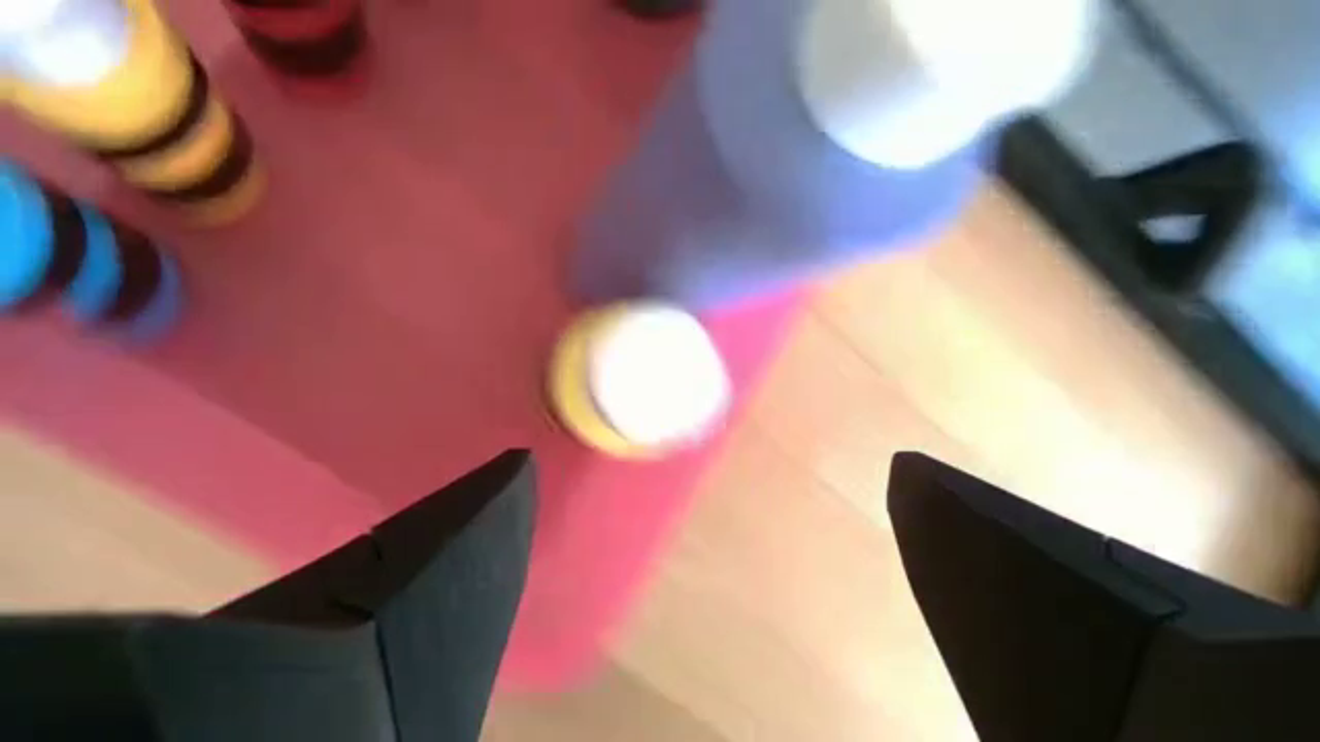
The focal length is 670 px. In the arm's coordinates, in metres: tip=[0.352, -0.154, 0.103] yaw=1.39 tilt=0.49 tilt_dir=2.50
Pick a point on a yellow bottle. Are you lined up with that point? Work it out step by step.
Yellow bottle: pixel (634, 380)
Spot straight below the gripper: (605, 447)
Gap right in the image ≈ -0.010 m (as if seen from straight overhead; perspective puts the point's pixel right of the landing spot)
Gap up in the image ≈ 0.017 m
Image right, in the arm's axes = (cos(yaw), sin(yaw)) = (cos(1.39), sin(1.39)) = (0.180, 0.984)
Image up, in the arm's axes = (-sin(yaw), cos(yaw)) = (-0.984, 0.180)
Move = gap right × image right + gap up × image up = -0.010 × (0.180, 0.984) + 0.017 × (-0.984, 0.180) = (-0.019, -0.007) m
Target = tip + move = (0.352, -0.154) + (-0.019, -0.007) = (0.333, -0.161) m
Length of the move = √((-0.019)² + (-0.007)²) = 0.02025 m
Lined up (within 0.02 m)? 0.02025 ≥ 0.02, so no
